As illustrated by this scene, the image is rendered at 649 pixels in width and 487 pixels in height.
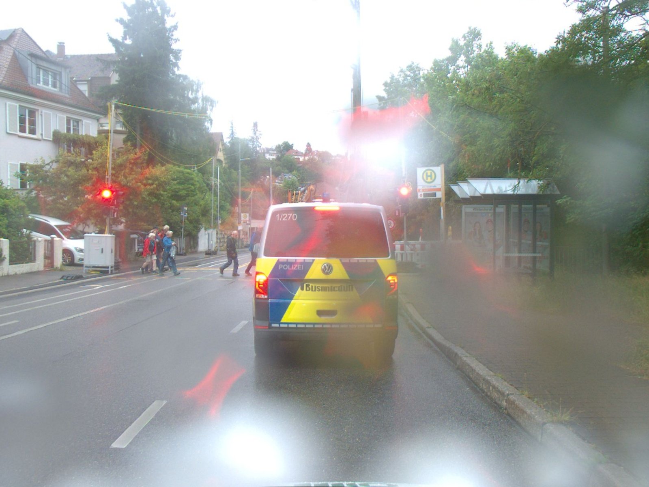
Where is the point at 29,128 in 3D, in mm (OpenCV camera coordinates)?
(-16590, -6154, 36421)

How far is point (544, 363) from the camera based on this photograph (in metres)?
7.37

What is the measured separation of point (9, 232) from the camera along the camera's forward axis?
69.7 feet

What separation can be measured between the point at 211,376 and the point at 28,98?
33.6 m

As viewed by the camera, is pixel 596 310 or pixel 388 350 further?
pixel 596 310

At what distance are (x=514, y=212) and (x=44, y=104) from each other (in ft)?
93.7

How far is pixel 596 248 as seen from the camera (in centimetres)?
2374

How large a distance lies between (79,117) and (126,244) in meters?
13.3

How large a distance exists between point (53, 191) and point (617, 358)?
26.6m

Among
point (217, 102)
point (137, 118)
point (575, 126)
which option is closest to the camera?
point (575, 126)

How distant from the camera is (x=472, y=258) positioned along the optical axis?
20.1 meters

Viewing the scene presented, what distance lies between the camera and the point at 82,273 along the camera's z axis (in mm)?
23388

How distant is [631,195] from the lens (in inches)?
797

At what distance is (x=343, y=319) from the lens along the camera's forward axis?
7.89m

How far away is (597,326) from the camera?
34.9ft

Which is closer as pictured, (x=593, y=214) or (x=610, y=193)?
(x=593, y=214)

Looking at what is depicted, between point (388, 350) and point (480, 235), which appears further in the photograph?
point (480, 235)

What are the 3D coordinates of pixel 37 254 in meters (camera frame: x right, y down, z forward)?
(-9.95, 0.37, 22.55)

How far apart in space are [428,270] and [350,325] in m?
17.0

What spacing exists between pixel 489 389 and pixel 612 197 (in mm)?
14557

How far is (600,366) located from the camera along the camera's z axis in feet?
23.8

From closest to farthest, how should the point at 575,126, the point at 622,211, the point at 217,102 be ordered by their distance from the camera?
the point at 575,126
the point at 622,211
the point at 217,102

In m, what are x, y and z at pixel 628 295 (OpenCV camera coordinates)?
(5.76, 0.94, 12.55)
